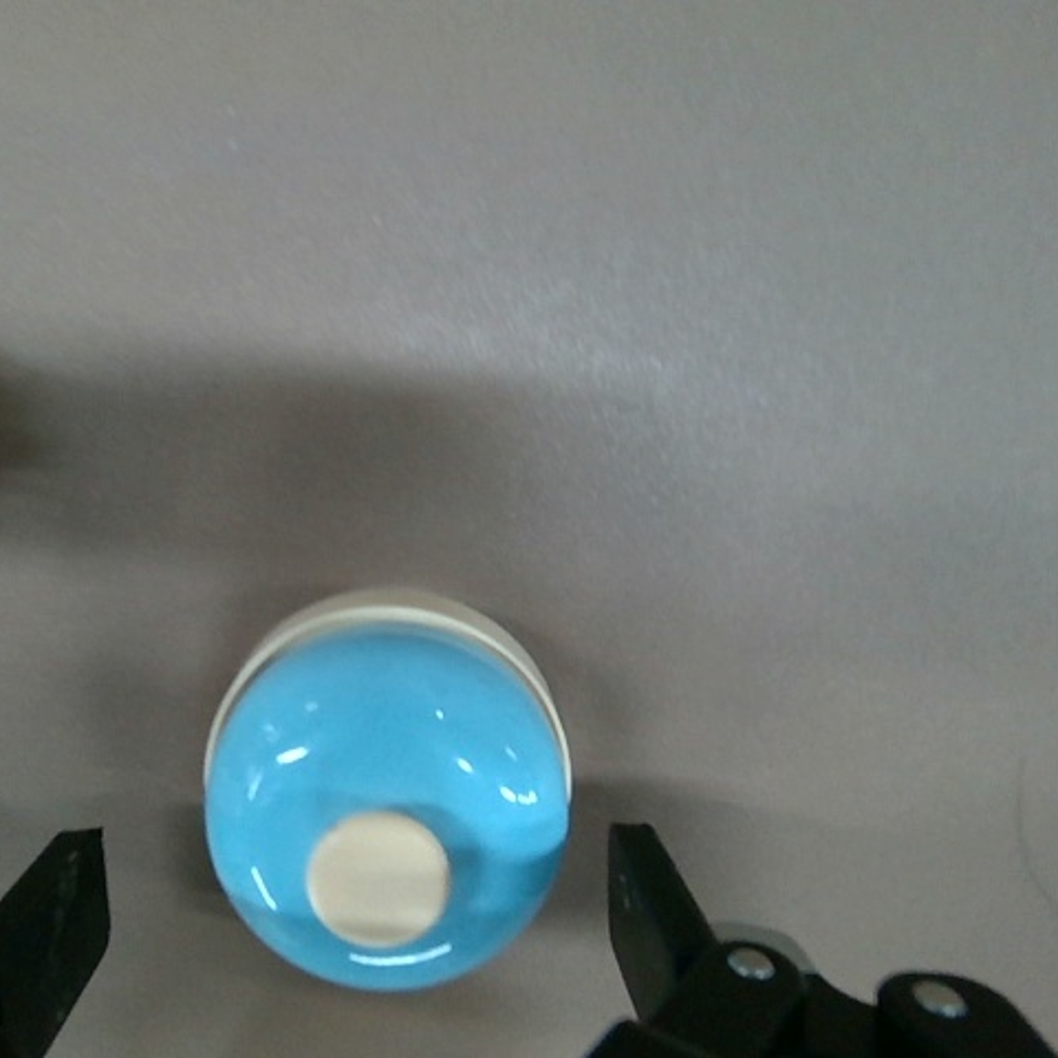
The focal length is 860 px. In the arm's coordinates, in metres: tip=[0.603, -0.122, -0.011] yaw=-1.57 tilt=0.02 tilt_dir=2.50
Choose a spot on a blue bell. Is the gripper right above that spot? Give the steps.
Blue bell: at (384, 814)
Spot straight below the gripper: (356, 843)
Gap right in the image ≈ 0.008 m
Gap up in the image ≈ 0.027 m
Image right, in the arm's axes = (cos(yaw), sin(yaw)) = (cos(-1.57), sin(-1.57)) = (0.001, -1.000)
Image up, in the arm's axes = (-sin(yaw), cos(yaw)) = (1.000, 0.001)
Move = gap right × image right + gap up × image up = 0.008 × (0.001, -1.000) + 0.027 × (1.000, 0.001) = (0.027, -0.008) m
Goal = tip + move = (0.603, -0.122) + (0.027, -0.008) = (0.630, -0.130) m
Length of the move = √(0.027² + (-0.008)²) = 0.028 m
Lined up (within 0.02 m)? 0.028 ≥ 0.02, so no
